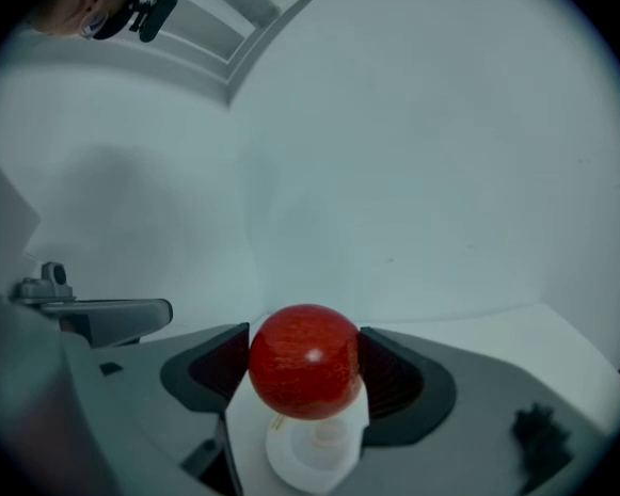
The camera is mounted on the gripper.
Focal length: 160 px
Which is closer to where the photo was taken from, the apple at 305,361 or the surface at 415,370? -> The surface at 415,370
